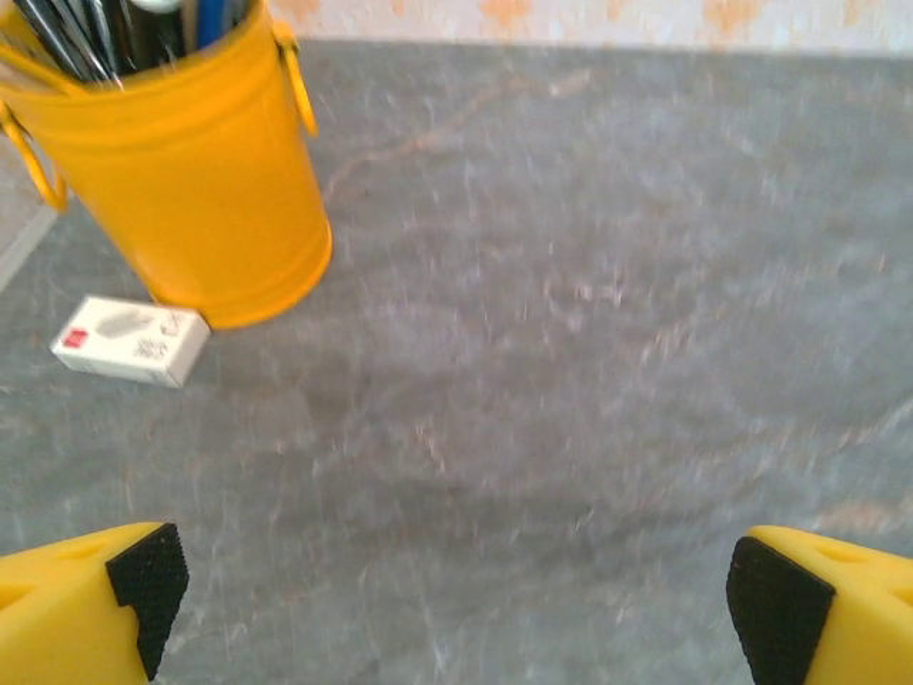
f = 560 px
If you were moving the yellow cup instead, would you move it left or right, as the camera sees it, to put it dead centre?
Right.
If you faced the camera, which of your ears, left or right, would be farther from the yellow cup?
Left.
